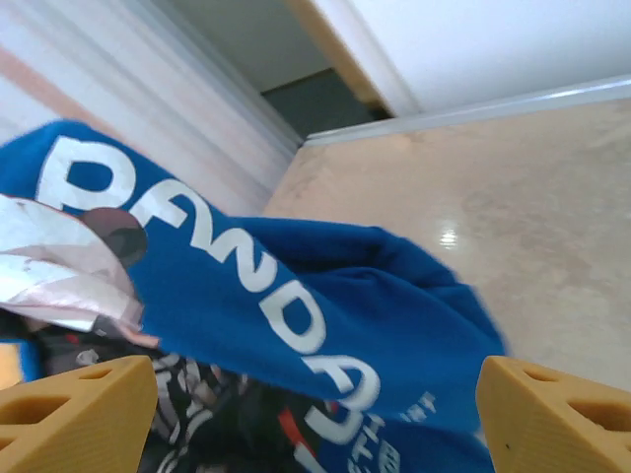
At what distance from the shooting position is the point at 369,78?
742 mm

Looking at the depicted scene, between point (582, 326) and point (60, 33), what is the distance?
82.6 centimetres

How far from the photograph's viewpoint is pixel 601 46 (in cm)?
49.9

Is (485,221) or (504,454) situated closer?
(504,454)

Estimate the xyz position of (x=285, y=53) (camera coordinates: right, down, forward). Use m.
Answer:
(-0.220, -1.429, 3.062)

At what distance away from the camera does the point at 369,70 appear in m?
0.72

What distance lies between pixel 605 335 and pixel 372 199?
364 millimetres

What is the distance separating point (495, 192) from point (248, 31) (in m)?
3.04

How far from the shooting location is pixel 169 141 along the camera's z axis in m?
0.76

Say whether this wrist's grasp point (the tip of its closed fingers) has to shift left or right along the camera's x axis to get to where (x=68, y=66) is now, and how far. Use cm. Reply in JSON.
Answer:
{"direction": "left", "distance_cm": 41.0}

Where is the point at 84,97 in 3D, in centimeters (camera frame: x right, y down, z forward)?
(-39.3, -23.6, 66.2)

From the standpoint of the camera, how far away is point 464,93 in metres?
0.67

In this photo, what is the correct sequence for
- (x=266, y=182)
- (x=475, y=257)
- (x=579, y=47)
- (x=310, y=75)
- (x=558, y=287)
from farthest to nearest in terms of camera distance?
(x=310, y=75), (x=266, y=182), (x=579, y=47), (x=475, y=257), (x=558, y=287)

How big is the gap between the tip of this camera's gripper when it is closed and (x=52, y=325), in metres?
0.11

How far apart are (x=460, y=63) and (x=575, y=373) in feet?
1.61

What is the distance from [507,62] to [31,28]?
740 mm

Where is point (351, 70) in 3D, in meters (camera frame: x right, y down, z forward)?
(0.073, -0.313, 0.741)

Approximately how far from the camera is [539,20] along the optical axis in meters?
0.51

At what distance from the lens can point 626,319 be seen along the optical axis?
1.071 feet

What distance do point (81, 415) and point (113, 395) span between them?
0.01 meters

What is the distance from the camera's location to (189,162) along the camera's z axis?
2.587 feet

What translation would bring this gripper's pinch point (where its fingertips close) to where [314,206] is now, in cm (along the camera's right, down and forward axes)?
(0.1, -8.5, 63.0)

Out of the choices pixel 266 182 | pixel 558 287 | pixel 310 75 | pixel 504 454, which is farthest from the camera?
pixel 310 75

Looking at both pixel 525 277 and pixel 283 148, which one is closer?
pixel 525 277

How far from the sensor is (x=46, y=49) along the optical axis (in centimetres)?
62.2

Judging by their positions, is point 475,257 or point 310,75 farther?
point 310,75

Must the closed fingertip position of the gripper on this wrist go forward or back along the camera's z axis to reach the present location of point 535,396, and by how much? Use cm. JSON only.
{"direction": "back", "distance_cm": 2.3}
